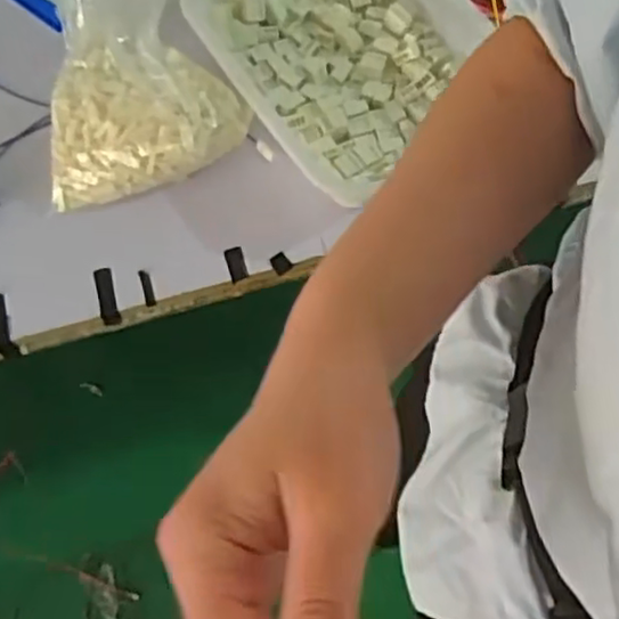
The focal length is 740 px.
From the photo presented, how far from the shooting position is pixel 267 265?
697 mm

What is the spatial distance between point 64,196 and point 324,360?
20.67 inches

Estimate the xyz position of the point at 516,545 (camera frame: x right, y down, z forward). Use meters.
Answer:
(0.091, 0.103, 0.334)

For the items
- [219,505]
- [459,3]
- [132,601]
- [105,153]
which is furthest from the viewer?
[132,601]

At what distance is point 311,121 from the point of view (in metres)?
0.73

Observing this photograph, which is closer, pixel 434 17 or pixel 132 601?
pixel 434 17

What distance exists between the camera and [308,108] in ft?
2.40

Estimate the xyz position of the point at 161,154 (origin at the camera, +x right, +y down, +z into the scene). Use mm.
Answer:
(-134, -140, 656)

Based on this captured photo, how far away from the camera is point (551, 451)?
277mm

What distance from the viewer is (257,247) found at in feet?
2.30

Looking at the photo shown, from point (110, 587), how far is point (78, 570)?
0.200ft

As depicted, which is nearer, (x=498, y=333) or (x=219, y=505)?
(x=219, y=505)

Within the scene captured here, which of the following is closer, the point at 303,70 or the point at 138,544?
the point at 303,70

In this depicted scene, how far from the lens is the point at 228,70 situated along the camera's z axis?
2.236ft

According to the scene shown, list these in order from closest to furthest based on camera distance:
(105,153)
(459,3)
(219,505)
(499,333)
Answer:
1. (219,505)
2. (499,333)
3. (105,153)
4. (459,3)

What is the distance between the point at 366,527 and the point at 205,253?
51.2cm

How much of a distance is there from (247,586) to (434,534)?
0.20m

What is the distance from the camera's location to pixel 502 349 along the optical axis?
0.39 metres

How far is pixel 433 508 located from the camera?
389mm

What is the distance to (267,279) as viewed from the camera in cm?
70.2

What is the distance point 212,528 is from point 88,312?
19.59 inches

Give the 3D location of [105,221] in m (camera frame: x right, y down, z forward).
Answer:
(-0.193, -0.083, 0.693)

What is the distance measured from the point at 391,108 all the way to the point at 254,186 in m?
0.16
